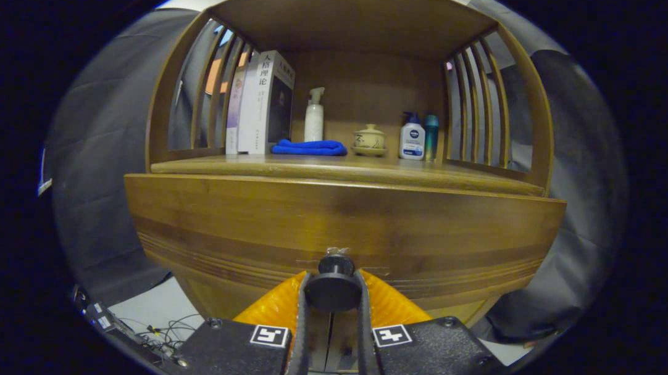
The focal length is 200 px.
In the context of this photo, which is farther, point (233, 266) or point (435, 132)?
point (435, 132)

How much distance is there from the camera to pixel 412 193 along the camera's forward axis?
0.130 metres

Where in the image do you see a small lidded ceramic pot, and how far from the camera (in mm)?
[369, 140], 426 mm

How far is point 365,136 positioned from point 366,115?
0.113 m

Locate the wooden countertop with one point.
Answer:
(330,168)

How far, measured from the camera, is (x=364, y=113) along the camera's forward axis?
0.492 m

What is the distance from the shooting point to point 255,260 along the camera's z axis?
0.505ft

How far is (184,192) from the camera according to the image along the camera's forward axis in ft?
0.497

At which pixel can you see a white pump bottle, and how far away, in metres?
(313, 116), 0.455 metres

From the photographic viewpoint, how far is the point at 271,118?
0.376 m

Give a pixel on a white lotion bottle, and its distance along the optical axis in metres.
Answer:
(411, 137), 0.459 metres

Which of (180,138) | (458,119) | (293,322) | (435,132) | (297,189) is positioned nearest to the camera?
(293,322)

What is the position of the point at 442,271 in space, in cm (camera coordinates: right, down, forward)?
(9.5, 8.3, 14.0)

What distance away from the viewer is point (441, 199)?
12.9 cm

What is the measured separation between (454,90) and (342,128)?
0.338 m

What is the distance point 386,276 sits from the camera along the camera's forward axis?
0.471 feet

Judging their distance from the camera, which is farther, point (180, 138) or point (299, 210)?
point (180, 138)

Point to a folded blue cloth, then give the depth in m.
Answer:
[310,148], 0.373 m

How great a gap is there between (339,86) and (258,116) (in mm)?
260

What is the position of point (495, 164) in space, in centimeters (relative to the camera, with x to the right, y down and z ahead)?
(29.1, -5.3, 26.8)

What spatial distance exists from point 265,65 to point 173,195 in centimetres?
34.8

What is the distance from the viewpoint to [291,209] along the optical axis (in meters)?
0.141

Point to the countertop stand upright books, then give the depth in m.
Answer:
(262, 105), 0.345 m
